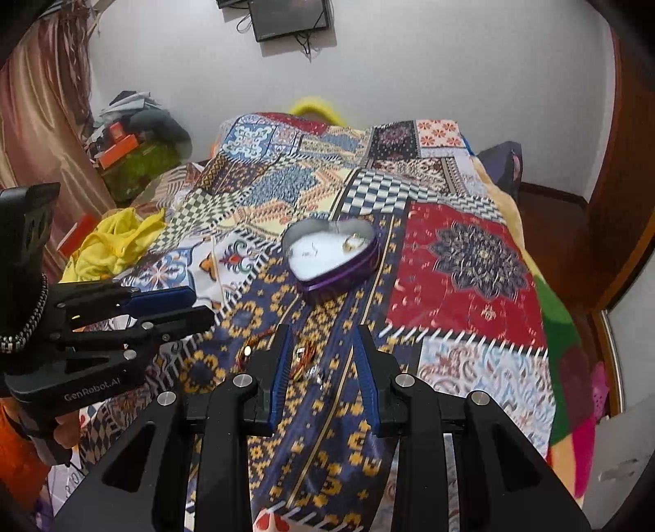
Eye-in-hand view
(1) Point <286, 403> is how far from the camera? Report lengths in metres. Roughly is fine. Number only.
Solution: 0.17
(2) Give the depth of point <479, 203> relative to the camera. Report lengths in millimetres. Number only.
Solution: 356
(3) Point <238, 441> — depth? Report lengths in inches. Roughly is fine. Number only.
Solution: 2
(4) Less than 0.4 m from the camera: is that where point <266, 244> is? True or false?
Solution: true
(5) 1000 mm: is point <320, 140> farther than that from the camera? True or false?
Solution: false
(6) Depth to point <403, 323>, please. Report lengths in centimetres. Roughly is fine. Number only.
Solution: 20
